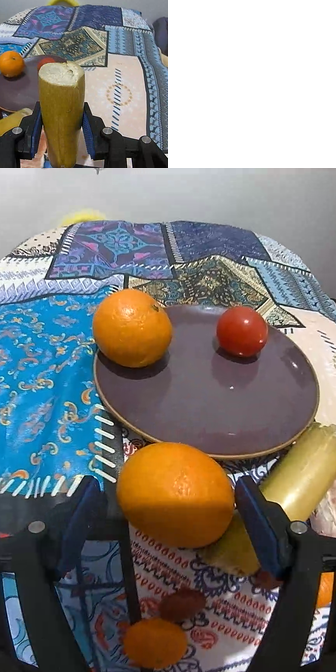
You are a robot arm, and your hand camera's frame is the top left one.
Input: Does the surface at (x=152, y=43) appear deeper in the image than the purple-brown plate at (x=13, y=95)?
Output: yes
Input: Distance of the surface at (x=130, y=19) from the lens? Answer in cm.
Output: 44.1 centimetres
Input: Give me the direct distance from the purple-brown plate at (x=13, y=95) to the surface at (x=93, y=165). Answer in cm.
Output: 21.4 centimetres
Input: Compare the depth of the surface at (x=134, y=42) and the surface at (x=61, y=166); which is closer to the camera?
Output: the surface at (x=61, y=166)
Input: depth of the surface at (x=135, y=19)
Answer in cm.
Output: 43.9 centimetres
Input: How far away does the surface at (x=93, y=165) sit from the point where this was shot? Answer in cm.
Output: 17.6 centimetres
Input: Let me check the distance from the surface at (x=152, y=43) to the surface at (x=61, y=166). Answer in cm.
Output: 42.5 centimetres
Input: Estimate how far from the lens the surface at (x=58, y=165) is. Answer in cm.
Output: 11.1 centimetres
